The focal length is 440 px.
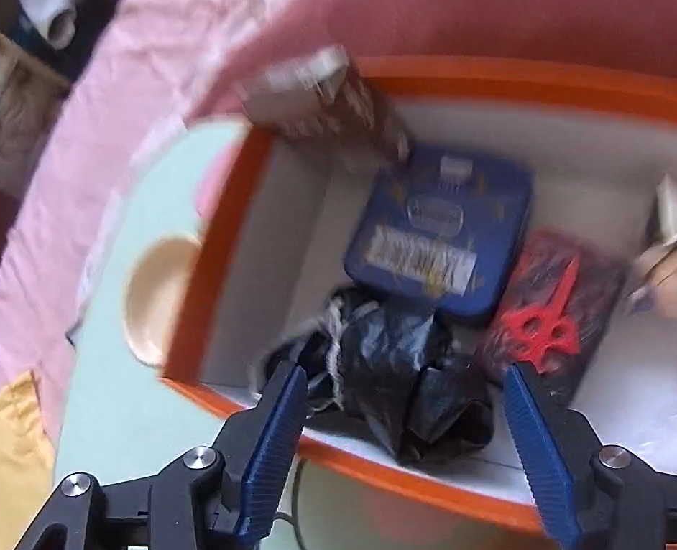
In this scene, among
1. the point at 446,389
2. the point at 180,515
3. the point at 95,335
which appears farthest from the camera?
the point at 95,335

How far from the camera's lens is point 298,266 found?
8.06 inches

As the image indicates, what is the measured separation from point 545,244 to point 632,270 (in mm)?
39

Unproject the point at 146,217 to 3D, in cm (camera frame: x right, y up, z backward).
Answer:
(-14.8, 4.2, -30.8)

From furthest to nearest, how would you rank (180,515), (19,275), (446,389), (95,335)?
1. (19,275)
2. (95,335)
3. (446,389)
4. (180,515)

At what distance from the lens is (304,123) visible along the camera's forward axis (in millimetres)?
163

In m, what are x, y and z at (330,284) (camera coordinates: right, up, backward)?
(-0.004, -0.004, -0.201)

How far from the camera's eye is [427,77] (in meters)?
0.142

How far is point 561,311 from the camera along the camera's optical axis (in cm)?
13.8

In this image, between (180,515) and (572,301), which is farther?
(572,301)

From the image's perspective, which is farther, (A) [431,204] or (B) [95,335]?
(B) [95,335]

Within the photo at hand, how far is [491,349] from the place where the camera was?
14.4 centimetres

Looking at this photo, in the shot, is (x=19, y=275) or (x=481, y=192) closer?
(x=481, y=192)

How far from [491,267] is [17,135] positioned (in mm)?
1805

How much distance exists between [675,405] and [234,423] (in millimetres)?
157

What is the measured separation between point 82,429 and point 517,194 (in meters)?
0.341

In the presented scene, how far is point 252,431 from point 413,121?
0.134 m

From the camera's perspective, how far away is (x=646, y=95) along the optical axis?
0.106 meters

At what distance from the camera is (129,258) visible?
0.997 ft

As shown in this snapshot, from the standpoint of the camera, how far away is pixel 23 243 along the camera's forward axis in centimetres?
72.0

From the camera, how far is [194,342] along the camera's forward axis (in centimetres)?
16.6

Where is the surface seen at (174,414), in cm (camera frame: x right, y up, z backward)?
(-10.1, -8.6, -24.3)

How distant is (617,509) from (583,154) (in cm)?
13.7
